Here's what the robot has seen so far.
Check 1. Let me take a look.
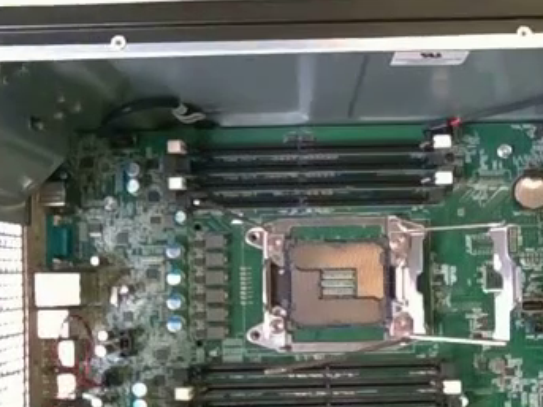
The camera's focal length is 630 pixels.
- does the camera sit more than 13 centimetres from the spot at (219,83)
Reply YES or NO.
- YES
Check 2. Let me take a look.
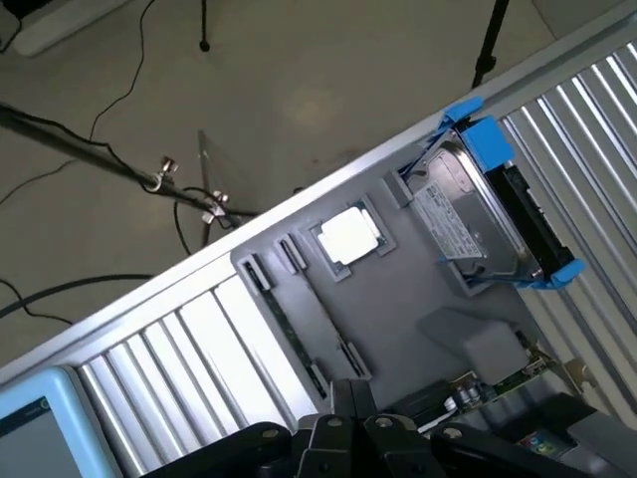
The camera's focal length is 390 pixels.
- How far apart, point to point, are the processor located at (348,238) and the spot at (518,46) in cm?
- Approx. 125.6 centimetres
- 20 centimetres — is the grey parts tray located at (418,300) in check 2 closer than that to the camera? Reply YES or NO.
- NO
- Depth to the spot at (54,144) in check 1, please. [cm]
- Approx. 31.0 centimetres
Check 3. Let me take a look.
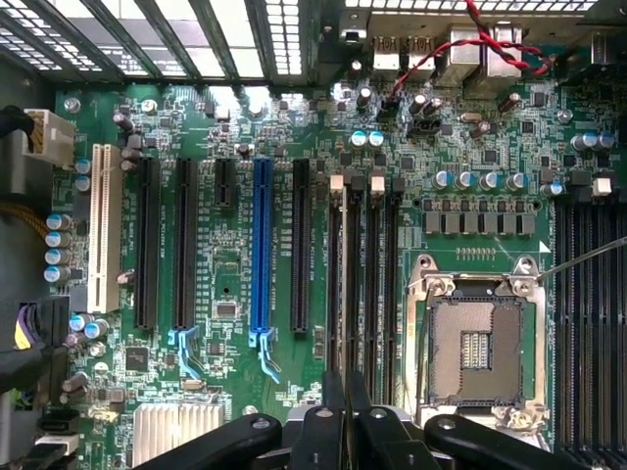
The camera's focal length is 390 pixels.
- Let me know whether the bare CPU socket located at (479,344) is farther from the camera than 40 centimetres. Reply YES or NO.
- NO
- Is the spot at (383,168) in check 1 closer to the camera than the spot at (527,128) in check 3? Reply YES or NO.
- NO
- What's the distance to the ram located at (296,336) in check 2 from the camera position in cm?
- Approx. 35.1 centimetres
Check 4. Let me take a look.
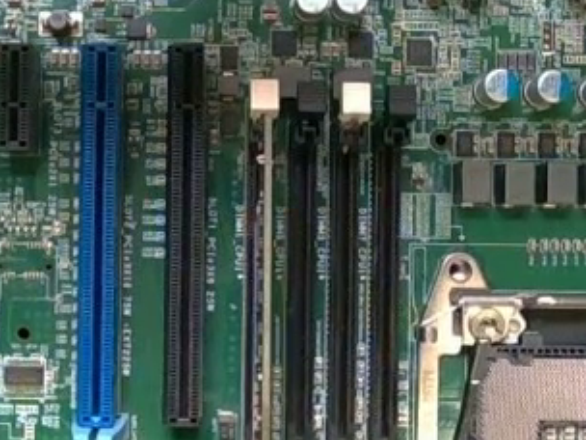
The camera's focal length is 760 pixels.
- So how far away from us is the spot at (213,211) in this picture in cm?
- Approx. 18.8 centimetres
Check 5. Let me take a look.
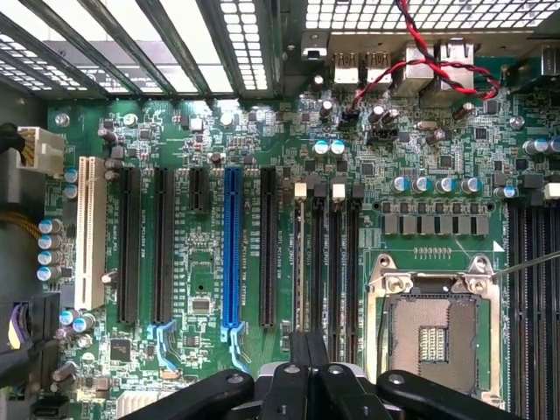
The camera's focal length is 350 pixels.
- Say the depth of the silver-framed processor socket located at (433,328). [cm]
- Approx. 19.8 centimetres
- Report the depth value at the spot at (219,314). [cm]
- Approx. 20.3 centimetres
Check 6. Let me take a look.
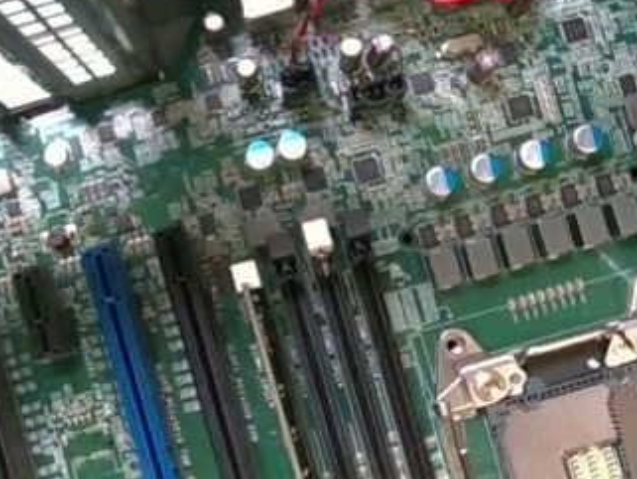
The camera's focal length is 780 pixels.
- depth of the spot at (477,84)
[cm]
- Approx. 22.8 centimetres
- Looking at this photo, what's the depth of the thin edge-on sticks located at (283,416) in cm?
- Approx. 21.5 centimetres
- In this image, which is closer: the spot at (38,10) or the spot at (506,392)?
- The spot at (38,10)
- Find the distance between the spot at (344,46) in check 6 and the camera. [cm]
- Approx. 21.5 centimetres
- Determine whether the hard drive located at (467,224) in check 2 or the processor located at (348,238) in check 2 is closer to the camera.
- The hard drive
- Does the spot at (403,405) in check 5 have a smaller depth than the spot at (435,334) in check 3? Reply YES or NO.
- YES
